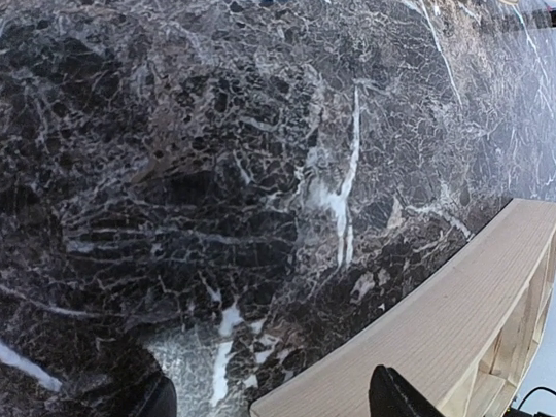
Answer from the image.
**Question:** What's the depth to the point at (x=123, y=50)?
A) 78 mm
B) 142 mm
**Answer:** A

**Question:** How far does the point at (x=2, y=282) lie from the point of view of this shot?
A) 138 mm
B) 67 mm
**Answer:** B

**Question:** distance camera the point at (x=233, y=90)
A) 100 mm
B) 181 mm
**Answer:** A

